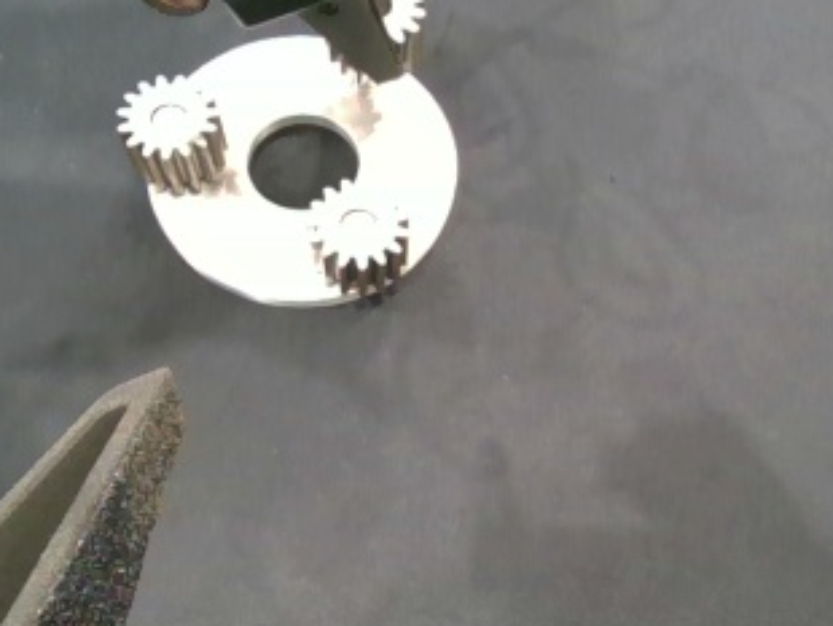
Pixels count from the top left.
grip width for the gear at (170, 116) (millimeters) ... 42
